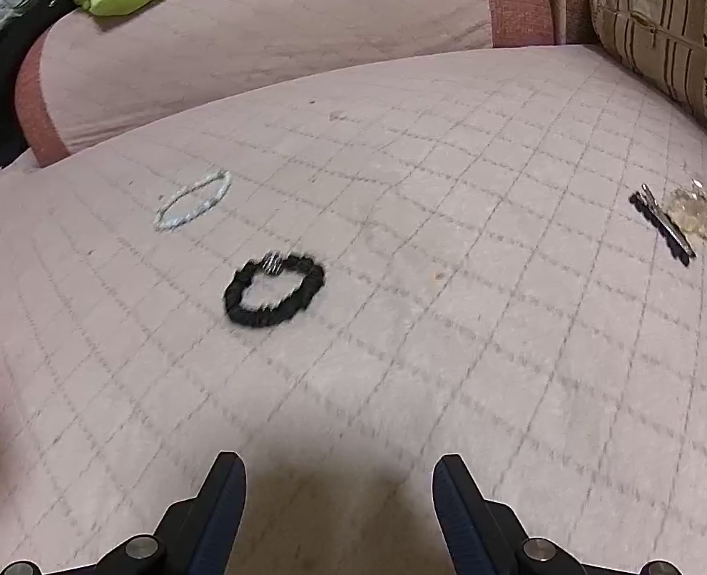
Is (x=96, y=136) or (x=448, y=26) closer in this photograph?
(x=448, y=26)

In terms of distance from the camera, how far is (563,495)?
140 mm

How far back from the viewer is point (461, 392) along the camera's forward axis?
0.182m

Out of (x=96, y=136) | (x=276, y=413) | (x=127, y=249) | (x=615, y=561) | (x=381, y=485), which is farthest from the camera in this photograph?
(x=96, y=136)

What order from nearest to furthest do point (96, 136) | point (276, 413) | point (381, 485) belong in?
point (381, 485) → point (276, 413) → point (96, 136)

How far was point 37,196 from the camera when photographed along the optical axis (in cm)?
44.3

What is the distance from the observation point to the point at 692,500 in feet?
0.395

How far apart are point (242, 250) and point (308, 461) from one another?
0.499 ft

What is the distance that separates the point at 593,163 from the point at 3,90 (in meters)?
0.821

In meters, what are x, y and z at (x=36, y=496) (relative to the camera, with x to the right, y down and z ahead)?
(-0.176, 0.109, 0.175)

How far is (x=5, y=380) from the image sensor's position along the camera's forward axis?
0.792ft

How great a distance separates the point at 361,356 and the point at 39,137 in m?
0.644

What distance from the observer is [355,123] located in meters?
0.364

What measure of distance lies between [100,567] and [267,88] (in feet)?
1.671

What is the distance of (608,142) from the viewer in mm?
301

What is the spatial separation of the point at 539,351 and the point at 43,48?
0.752 meters

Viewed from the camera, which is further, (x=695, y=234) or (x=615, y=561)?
(x=695, y=234)

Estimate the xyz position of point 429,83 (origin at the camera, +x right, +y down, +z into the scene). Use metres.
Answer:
(0.077, -0.209, 0.408)

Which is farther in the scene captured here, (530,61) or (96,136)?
(96,136)

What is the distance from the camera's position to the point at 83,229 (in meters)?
0.348

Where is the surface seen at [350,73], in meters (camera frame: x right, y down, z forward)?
(-0.001, -0.248, 0.465)

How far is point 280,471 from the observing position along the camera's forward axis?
0.568 feet

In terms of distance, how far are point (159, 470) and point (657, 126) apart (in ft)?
1.535
